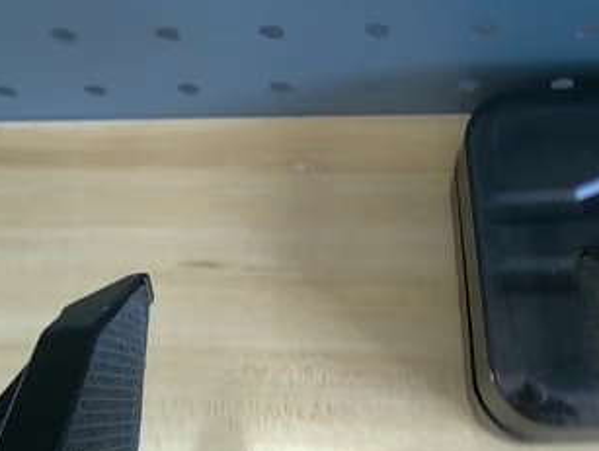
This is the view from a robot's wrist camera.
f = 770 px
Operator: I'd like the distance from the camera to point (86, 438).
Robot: It's 9.0 cm away.
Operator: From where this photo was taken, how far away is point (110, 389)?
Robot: Looks like 10.0 cm.
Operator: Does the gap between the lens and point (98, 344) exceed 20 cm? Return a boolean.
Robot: False
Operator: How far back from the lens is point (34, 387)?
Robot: About 9.0 cm.
